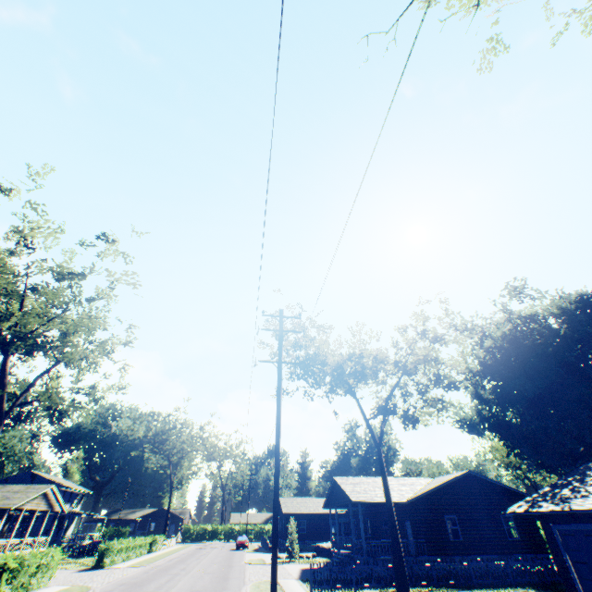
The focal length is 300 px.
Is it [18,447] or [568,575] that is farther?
[18,447]

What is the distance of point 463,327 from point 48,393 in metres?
45.0

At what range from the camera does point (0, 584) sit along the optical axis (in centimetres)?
1456

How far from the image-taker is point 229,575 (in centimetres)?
2217

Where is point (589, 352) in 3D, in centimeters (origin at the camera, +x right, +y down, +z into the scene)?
(3243, 628, 3269)

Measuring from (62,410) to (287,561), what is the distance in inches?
1028

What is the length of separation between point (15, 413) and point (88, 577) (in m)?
54.6

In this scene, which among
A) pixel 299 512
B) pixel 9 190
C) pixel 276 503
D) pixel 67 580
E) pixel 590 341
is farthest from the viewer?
pixel 299 512

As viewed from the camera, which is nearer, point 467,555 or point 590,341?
point 467,555

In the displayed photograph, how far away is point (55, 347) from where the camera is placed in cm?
2809

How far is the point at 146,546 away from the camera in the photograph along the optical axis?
3731 cm

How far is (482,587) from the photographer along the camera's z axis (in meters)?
17.6

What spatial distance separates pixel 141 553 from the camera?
35656mm

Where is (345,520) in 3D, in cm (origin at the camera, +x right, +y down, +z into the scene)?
(727, 3294, 4347)

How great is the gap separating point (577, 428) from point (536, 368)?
6.88m

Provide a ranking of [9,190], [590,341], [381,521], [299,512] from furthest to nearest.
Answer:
[299,512] → [590,341] → [381,521] → [9,190]

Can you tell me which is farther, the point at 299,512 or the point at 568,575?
the point at 299,512

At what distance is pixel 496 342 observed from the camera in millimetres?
37906

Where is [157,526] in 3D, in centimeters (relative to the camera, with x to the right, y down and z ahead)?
(-3568, 5955, 7638)

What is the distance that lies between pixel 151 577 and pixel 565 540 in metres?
26.0

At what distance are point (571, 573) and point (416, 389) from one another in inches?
381

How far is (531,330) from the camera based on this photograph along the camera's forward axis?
3797 cm

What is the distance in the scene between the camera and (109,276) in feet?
68.1
